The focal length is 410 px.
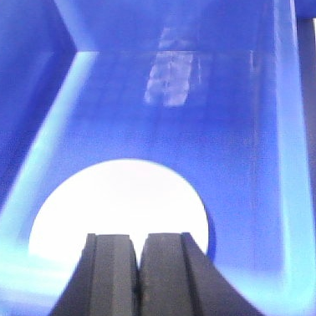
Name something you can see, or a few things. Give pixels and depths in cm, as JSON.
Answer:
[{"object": "blue bin", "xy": [287, 130], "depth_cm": 30.5}, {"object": "round pale plate", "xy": [119, 206], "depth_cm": 45.2}]

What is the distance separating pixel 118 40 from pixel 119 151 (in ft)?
0.73

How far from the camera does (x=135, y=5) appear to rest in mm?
610

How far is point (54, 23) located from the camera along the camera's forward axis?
0.63 metres

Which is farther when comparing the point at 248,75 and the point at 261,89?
the point at 248,75

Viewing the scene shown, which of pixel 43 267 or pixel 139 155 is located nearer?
pixel 43 267

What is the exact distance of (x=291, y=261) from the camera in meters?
0.24

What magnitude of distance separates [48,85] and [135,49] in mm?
153

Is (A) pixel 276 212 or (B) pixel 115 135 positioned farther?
(B) pixel 115 135

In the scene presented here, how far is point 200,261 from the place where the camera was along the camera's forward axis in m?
0.10

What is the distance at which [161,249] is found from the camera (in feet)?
0.35

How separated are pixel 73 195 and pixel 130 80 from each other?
24.5cm

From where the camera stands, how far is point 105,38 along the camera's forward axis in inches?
26.23

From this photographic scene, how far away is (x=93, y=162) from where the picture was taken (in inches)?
20.75

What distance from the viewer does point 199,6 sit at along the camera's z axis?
592 mm

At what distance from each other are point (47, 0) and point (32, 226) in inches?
13.62

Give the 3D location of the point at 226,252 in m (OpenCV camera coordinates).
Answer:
(0.069, 0.095, 0.422)

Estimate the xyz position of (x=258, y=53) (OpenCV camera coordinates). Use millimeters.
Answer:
(144, -151, 604)
